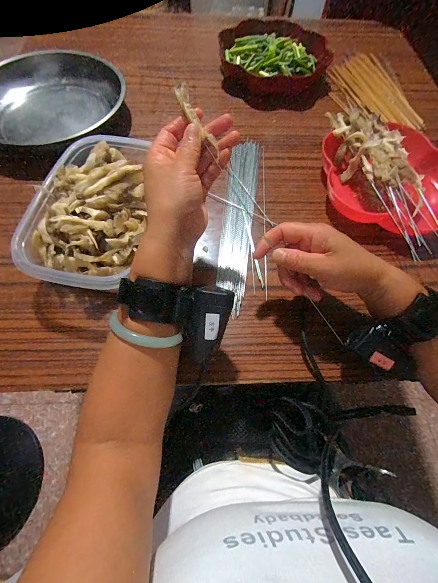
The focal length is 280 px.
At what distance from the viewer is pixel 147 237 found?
0.24m

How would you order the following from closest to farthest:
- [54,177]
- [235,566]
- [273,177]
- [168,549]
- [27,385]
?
[235,566] → [168,549] → [27,385] → [54,177] → [273,177]

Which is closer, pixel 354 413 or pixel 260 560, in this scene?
pixel 260 560

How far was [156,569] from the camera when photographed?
189 mm

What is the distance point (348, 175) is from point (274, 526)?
0.44 m

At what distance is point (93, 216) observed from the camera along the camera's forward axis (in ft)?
1.07

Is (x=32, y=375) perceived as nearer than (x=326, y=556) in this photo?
No

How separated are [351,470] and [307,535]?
137 millimetres

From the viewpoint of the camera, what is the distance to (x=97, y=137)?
1.221ft

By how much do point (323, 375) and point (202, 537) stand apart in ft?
0.62

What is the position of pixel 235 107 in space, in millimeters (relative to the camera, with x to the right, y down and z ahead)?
(29, -327, 502)

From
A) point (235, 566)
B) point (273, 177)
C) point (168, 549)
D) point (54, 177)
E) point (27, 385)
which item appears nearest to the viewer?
point (235, 566)

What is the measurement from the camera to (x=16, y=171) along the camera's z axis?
0.43m

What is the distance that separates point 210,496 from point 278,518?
0.308 feet

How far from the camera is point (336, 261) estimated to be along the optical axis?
0.867 feet

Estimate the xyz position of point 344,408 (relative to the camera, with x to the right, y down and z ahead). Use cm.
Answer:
(14.5, 13.5, 32.5)

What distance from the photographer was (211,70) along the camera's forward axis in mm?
558

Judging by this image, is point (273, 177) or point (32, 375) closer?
point (32, 375)

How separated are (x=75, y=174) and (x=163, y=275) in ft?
0.66

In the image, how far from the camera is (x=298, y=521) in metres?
0.20

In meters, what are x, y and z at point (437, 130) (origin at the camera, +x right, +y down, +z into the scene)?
(0.420, -0.309, 0.541)

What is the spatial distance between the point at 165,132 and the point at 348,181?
11.85 inches

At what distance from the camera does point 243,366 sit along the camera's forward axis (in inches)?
12.19
